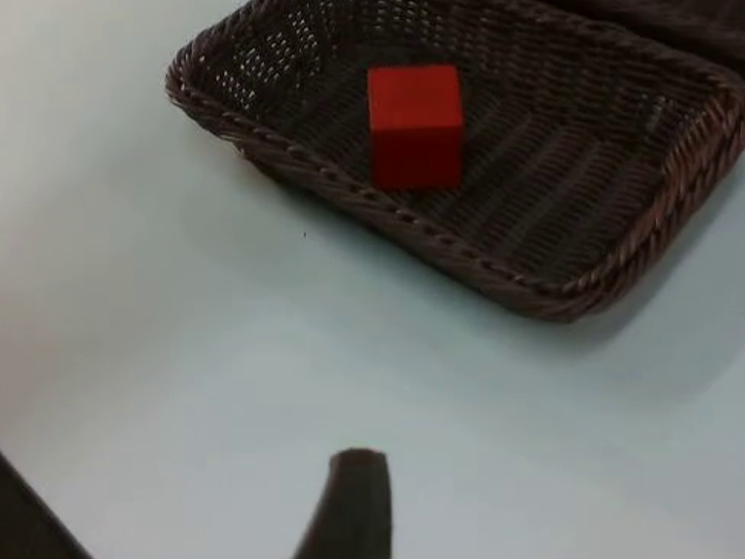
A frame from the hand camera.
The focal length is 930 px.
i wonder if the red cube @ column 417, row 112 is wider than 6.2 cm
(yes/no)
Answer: no
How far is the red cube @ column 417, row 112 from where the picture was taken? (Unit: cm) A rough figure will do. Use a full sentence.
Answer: Relative to the camera, the red cube @ column 417, row 112 sits at a depth of 50 cm.
